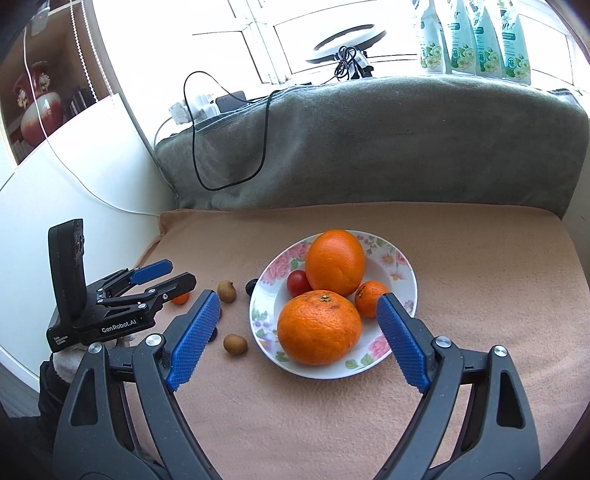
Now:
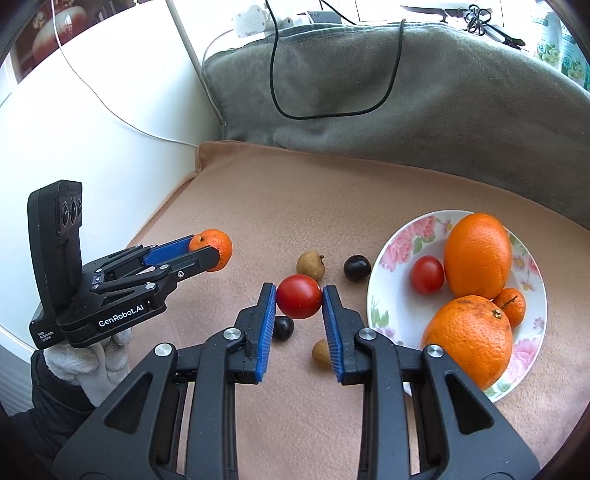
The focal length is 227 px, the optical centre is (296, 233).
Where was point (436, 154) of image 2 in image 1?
[315, 192]
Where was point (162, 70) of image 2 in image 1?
[125, 157]
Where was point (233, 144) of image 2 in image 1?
[184, 211]
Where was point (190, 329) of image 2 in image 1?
hidden
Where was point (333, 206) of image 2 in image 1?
[247, 249]
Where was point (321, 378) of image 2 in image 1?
[232, 362]
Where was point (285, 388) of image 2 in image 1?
[211, 371]
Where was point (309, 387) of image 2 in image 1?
[225, 369]
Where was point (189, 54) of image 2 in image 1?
[143, 141]
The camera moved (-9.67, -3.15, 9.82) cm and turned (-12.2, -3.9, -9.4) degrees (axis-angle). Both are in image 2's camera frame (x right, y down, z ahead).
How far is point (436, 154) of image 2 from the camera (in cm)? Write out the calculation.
Match in image 1: (315, 192)
Lens distortion: too large to triangulate
Depth by eye ≈ 21.7 cm
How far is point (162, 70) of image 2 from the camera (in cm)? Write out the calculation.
Match in image 1: (125, 157)
Lens distortion: too large to triangulate
Depth by eye ≈ 26.8 cm
